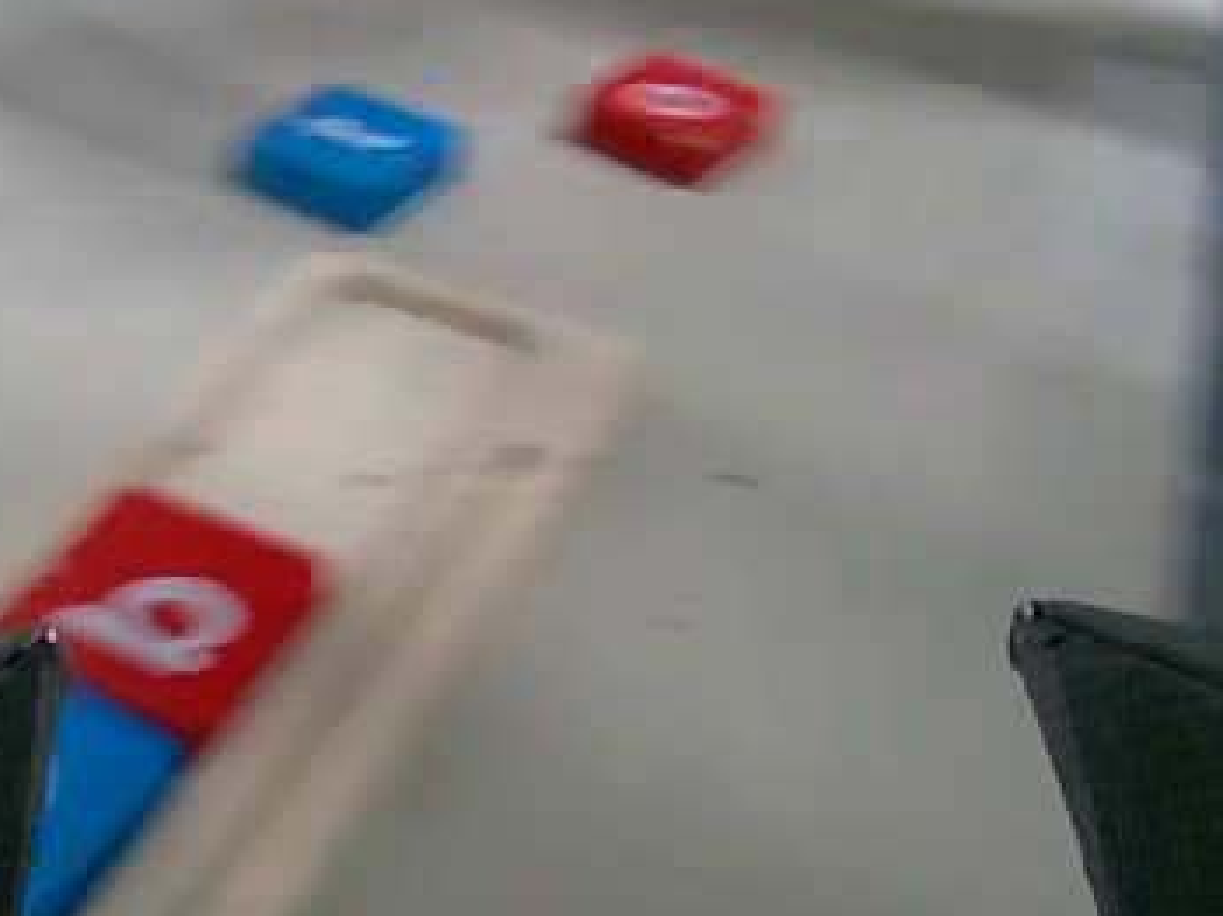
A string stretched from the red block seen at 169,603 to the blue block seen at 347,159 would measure 11cm.
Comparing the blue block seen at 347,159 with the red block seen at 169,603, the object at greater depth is the blue block.
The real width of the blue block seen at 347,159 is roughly 3cm.
